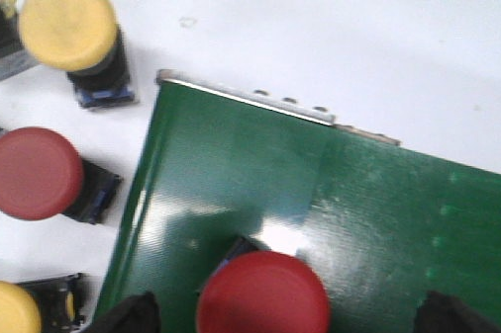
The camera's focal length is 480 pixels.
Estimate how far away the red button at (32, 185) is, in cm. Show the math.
True span ≈ 3.7 cm
Edge pixels: (32, 127), (32, 219)
Span in pixels = 219 − 127 = 92 px
Distance from the camera = focal length × true span / span in pixels = 480 × 3.7 / 92 = 19.3 cm
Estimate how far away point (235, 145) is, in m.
0.215
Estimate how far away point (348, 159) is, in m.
0.220
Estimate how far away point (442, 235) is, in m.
0.227
